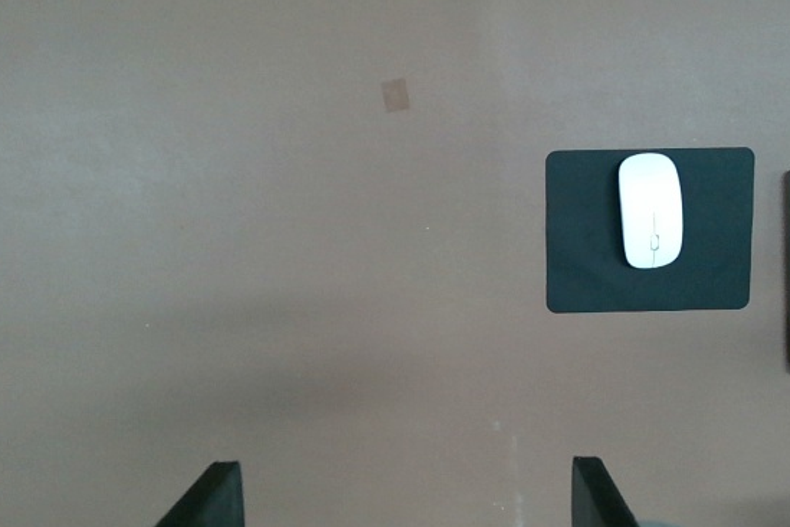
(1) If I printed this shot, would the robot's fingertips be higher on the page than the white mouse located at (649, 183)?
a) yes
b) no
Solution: b)
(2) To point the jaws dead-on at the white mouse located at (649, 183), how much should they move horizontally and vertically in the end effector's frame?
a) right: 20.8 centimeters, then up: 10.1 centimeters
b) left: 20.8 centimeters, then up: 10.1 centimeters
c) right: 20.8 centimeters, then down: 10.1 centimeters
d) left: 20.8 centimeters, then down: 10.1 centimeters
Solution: a)
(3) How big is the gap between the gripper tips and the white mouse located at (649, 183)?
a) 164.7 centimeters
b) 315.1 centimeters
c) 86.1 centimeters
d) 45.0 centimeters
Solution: d)
